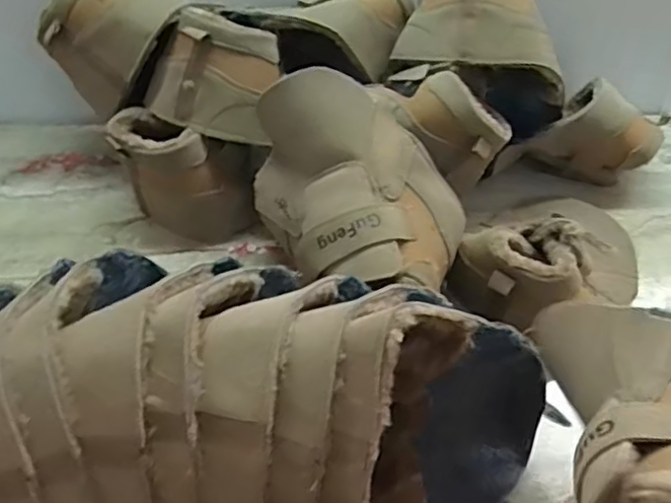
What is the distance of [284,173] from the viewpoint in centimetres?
63.2

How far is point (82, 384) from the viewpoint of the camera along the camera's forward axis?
40.1cm

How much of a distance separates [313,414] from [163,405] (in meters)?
0.091

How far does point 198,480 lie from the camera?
40.9cm

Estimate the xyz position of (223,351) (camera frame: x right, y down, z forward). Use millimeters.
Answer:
(-71, 64, 417)

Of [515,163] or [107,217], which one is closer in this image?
[107,217]

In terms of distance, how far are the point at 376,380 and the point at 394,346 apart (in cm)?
2.4

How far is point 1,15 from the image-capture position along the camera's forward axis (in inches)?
48.09

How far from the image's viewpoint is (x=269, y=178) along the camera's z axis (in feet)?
2.098

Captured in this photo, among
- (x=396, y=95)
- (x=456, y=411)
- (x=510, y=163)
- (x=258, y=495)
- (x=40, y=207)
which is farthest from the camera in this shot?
(x=510, y=163)

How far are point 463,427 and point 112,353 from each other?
0.284 meters

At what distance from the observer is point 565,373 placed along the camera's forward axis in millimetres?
456

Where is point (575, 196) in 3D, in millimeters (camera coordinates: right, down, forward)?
(301, -69, 804)

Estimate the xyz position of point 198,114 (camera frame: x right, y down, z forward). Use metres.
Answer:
(-0.136, -0.136, 0.645)

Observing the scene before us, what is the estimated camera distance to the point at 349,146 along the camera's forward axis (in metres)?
0.593

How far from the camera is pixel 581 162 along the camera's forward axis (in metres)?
0.778

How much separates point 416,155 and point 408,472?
282 millimetres

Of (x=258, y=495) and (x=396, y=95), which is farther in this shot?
(x=396, y=95)

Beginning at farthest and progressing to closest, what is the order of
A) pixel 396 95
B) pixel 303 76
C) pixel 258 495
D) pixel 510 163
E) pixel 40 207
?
1. pixel 510 163
2. pixel 40 207
3. pixel 396 95
4. pixel 303 76
5. pixel 258 495

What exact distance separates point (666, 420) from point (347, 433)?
18.1 cm

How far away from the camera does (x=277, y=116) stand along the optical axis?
601 mm

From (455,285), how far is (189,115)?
0.315 metres

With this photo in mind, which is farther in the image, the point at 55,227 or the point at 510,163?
the point at 510,163
